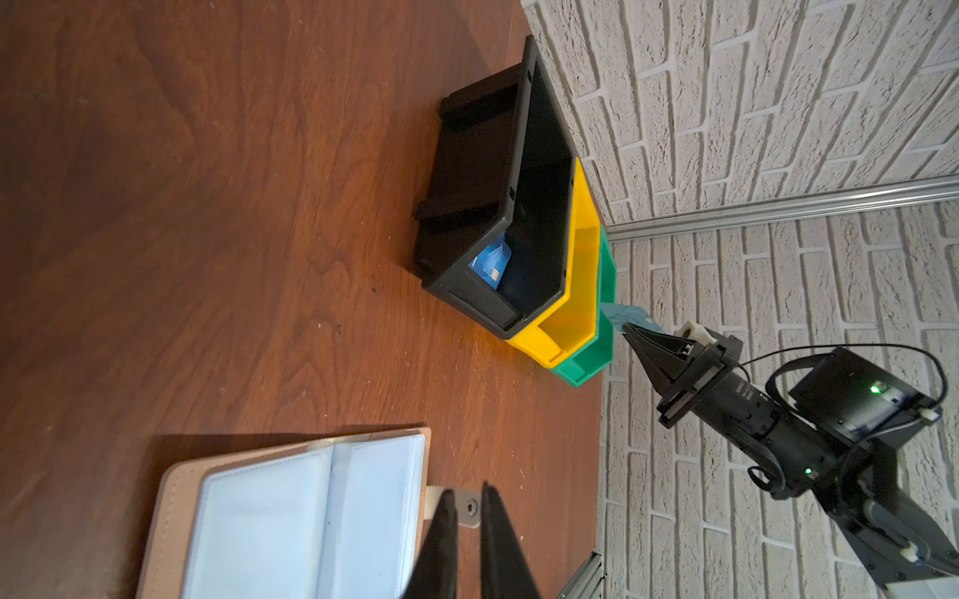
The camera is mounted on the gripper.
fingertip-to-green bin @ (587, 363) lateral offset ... 0.167 meters right.
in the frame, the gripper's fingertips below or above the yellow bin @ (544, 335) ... Below.
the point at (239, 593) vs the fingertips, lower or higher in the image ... Lower.
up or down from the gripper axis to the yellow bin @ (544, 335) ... Down.
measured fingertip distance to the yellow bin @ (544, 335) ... 0.272 meters.
